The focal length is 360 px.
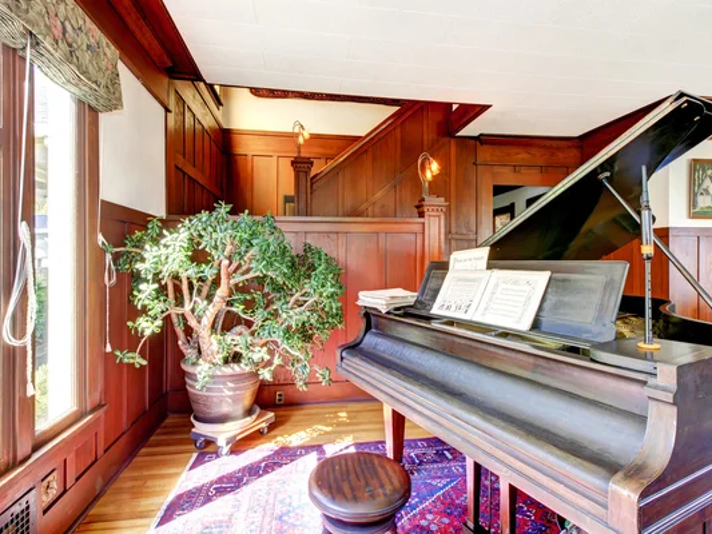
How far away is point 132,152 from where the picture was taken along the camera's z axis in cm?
220

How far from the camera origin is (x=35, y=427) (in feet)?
4.65

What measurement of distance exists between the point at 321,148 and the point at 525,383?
461 cm

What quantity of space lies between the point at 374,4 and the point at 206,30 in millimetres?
1028

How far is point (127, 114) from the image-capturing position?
214 centimetres

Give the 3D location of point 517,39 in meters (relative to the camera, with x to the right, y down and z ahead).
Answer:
(1.00, -1.41, 2.20)

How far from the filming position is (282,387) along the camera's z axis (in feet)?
9.36

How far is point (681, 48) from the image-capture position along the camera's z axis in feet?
7.44

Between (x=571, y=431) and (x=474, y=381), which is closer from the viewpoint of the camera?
(x=571, y=431)

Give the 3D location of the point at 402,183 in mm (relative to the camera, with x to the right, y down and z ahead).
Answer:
(565, -1009, 4292)

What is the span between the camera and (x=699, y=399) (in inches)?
31.3

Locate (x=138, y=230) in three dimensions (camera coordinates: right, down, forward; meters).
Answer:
(-1.40, -0.24, 2.29)

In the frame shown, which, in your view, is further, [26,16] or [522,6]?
[522,6]

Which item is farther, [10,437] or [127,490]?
[127,490]

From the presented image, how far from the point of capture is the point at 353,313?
118 inches

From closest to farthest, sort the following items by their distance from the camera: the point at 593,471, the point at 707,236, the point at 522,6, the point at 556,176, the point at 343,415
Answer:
the point at 593,471 < the point at 522,6 < the point at 343,415 < the point at 707,236 < the point at 556,176

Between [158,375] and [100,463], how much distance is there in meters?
0.81

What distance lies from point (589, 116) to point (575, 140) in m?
0.78

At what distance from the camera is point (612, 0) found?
6.05 feet

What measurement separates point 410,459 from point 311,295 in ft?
3.74

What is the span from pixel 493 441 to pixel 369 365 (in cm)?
70

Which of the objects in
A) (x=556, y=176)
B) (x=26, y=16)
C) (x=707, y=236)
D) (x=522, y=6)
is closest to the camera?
(x=26, y=16)

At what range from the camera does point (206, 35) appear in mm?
2199
